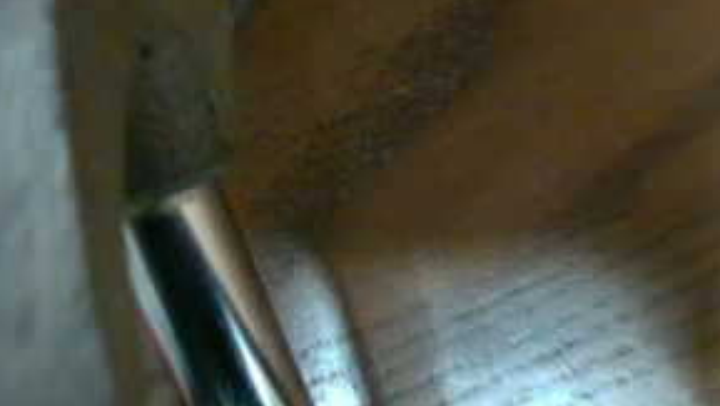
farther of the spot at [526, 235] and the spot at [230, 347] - the spot at [526, 235]
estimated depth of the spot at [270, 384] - 3 inches
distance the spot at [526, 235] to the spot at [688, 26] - 1 inch
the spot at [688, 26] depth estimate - 3 inches
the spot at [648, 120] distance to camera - 3 inches
